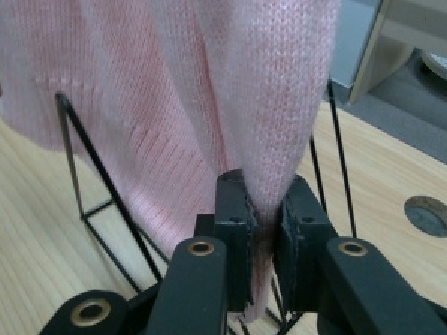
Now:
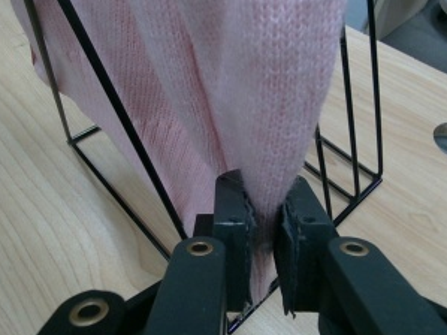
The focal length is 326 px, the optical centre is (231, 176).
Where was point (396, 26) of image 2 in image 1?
[382, 79]
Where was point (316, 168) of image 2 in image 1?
hidden
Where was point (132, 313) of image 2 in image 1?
on the gripper
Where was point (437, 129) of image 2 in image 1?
[408, 201]
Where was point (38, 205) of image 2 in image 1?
[53, 279]
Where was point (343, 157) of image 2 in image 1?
hidden
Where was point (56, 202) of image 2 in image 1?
[69, 276]
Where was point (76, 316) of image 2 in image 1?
on the gripper
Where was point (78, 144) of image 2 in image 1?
[89, 219]
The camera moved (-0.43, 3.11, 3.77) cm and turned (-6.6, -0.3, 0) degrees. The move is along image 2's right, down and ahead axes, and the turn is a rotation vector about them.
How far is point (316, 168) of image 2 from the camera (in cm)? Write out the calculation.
Match in image 1: hidden, so can't triangulate
Estimated depth ~ 25.6 cm
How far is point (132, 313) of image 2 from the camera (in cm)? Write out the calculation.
Match in image 1: it moves with the camera, so can't triangulate
Estimated depth ~ 6.2 cm
